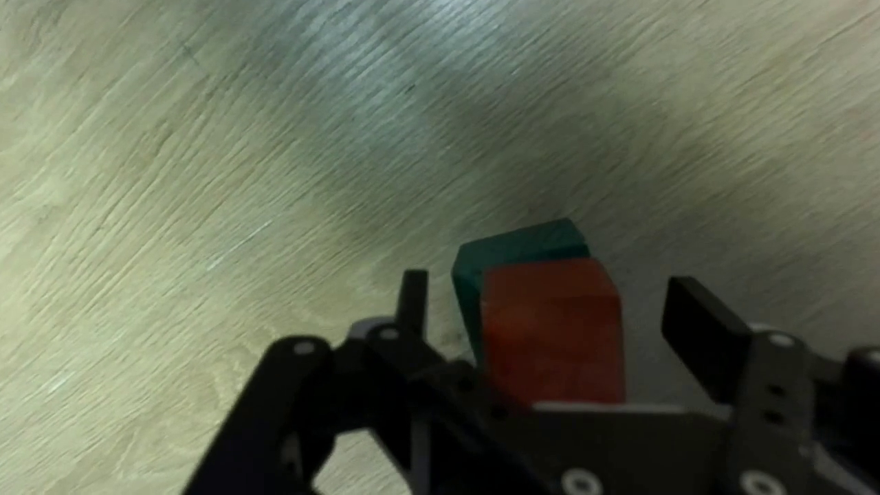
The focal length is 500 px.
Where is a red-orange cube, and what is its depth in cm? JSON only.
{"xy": [551, 300], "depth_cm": 15.4}
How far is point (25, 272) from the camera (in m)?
0.257
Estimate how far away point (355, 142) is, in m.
0.224
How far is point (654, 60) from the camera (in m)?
0.203
